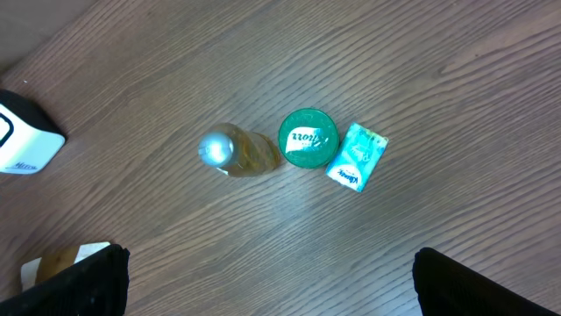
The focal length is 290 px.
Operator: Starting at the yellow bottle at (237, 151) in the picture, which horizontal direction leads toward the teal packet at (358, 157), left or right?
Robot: Right.
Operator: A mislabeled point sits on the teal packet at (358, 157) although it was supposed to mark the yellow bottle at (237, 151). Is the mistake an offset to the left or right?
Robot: Right.
